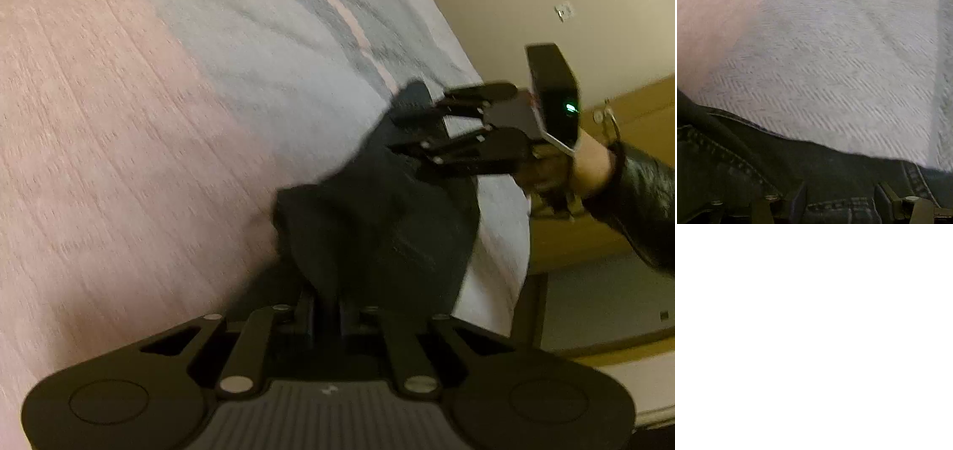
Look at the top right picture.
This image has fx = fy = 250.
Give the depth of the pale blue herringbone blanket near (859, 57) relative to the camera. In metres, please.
I'd estimate 0.246 metres.
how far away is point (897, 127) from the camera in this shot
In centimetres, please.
Around 21.2 centimetres.
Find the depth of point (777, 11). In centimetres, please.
That's 27.9 centimetres.
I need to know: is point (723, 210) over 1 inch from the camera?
yes
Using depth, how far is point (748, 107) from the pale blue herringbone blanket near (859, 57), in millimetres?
I get 118 millimetres.
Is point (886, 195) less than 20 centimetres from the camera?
yes
